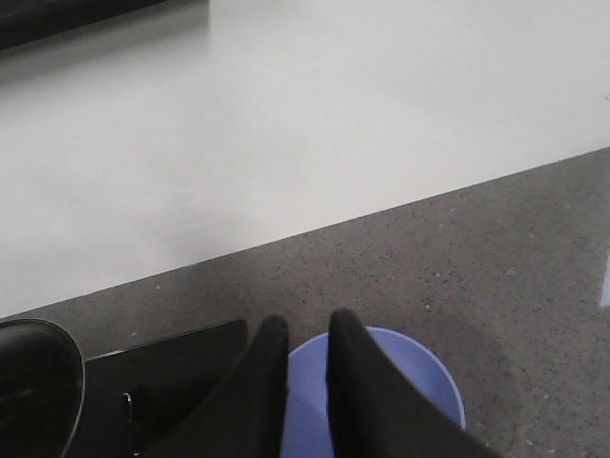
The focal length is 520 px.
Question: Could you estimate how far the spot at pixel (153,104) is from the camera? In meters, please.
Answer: 0.484 m

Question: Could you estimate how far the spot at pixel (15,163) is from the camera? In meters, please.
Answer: 0.496 m

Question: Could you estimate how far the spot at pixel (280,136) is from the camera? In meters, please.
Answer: 0.533 m

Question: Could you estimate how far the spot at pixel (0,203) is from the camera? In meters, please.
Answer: 0.521 m

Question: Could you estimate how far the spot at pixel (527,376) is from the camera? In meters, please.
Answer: 0.426 m

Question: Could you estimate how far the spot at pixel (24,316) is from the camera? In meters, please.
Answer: 0.628 m

